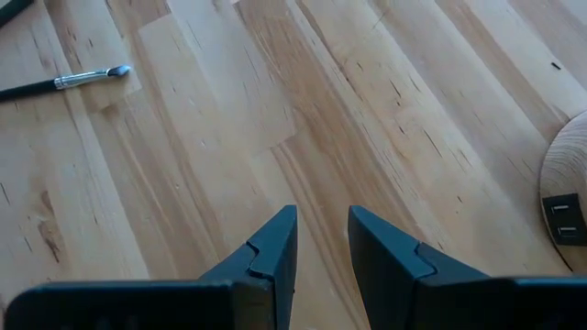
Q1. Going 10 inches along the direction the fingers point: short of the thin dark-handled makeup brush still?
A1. no

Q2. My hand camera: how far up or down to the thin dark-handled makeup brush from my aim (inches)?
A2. 1.5 inches up

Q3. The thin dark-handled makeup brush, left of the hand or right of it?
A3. left

